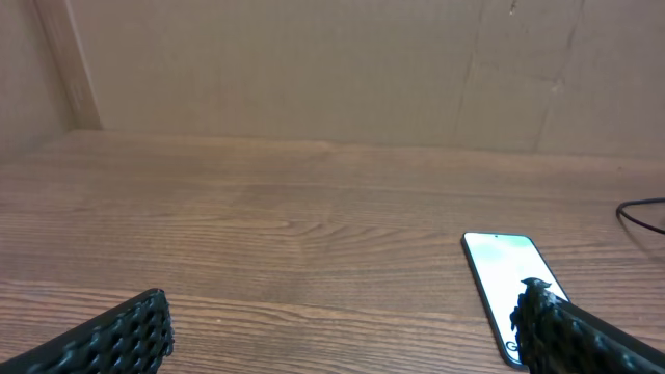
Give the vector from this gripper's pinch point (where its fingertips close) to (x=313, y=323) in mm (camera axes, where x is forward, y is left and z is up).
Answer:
(191, 16, -82)

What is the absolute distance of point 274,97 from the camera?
0.598 m

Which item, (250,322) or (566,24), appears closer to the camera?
(250,322)

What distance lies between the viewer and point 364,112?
23.58 inches

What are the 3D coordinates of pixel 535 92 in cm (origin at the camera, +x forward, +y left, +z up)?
(56.0, -33.8, 15.8)

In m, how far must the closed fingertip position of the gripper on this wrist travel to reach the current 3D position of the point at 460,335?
0.230

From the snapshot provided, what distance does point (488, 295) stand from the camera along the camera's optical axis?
306mm

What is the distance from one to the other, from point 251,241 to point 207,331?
11.8 cm

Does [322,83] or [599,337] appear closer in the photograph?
[599,337]

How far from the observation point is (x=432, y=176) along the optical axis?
0.519 m

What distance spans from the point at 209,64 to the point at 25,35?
313 millimetres

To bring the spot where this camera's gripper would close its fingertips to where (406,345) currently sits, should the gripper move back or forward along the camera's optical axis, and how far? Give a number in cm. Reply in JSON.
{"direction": "forward", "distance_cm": 17.5}

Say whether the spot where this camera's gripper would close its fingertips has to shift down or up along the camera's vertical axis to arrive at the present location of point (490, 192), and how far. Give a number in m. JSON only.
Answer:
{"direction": "up", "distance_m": 0.026}

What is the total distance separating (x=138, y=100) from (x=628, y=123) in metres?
0.867

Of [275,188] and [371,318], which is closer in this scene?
[371,318]

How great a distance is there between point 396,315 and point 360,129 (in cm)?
38.6

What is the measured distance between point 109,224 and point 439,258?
0.383m

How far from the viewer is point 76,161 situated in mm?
542

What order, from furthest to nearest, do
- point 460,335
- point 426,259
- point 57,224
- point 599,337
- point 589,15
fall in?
point 589,15 → point 57,224 → point 426,259 → point 460,335 → point 599,337

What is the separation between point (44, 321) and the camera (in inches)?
11.16

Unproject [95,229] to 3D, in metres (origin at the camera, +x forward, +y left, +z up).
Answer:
(0.393, 0.280, -0.049)

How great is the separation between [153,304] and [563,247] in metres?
0.426

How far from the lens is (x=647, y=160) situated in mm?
581

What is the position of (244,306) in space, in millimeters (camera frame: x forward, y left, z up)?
(300, 79, -107)

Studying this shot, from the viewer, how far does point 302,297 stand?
1.019ft

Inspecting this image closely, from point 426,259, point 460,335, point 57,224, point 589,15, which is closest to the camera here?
point 460,335

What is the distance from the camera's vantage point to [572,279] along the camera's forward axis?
13.18 inches
